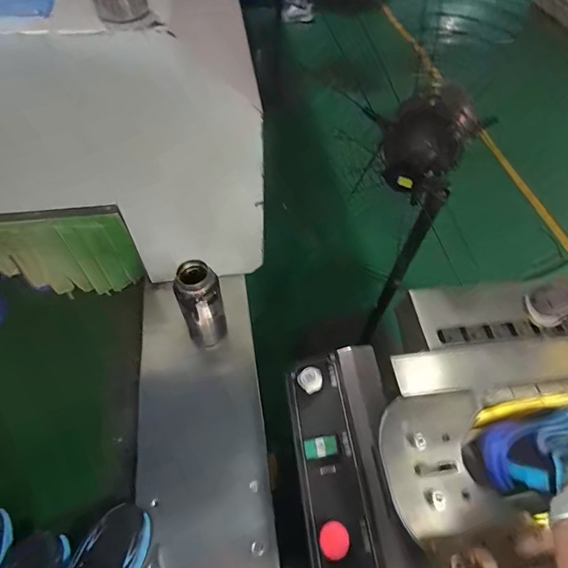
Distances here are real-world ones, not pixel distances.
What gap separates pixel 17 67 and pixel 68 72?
0.214 feet

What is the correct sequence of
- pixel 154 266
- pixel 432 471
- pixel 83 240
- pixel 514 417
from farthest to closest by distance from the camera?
pixel 154 266, pixel 83 240, pixel 514 417, pixel 432 471

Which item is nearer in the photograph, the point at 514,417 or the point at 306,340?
the point at 514,417

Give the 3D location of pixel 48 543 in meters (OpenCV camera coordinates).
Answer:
(-0.373, 0.412, 0.617)

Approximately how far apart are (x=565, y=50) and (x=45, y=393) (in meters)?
1.868

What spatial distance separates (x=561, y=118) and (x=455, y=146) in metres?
0.251

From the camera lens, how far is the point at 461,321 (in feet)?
2.100

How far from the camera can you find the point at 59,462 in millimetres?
1538

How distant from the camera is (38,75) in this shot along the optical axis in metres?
0.583

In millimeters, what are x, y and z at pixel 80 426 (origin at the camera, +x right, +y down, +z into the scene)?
(-814, 570, 1554)

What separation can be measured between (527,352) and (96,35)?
76.3 cm

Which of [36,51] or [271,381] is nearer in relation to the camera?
[36,51]

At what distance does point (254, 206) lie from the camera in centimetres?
81.7

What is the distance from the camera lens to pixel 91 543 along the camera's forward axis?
617 millimetres

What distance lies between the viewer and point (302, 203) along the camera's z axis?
141.5 centimetres

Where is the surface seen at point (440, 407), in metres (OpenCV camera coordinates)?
(0.217, 0.170, 0.538)

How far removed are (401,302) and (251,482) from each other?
0.729 metres

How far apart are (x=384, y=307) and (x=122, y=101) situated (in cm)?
91.5

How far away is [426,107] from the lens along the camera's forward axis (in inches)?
30.97

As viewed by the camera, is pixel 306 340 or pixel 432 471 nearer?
pixel 432 471

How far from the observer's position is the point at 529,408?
1.879 feet

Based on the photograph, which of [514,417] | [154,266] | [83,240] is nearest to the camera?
[514,417]

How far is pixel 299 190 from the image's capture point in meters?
1.440
